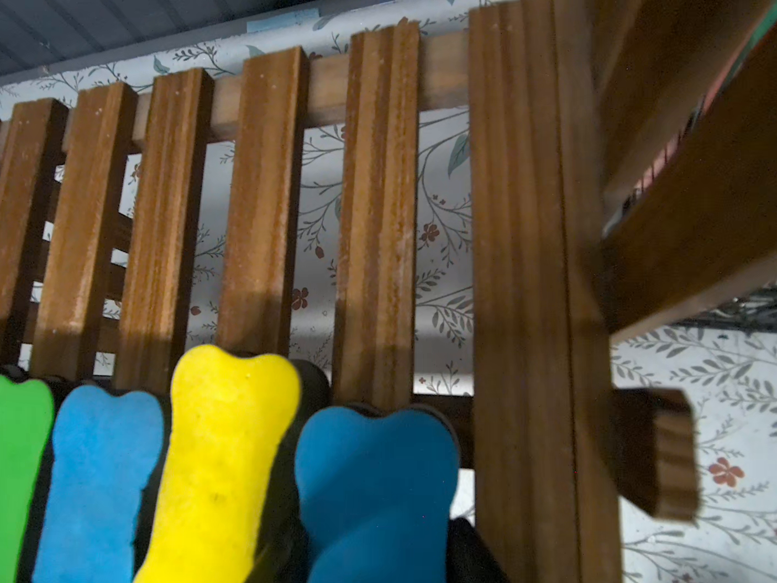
Q: Robot, how far are your fingertips from the darker blue eraser at (377,488)?
A: about 0.022 metres
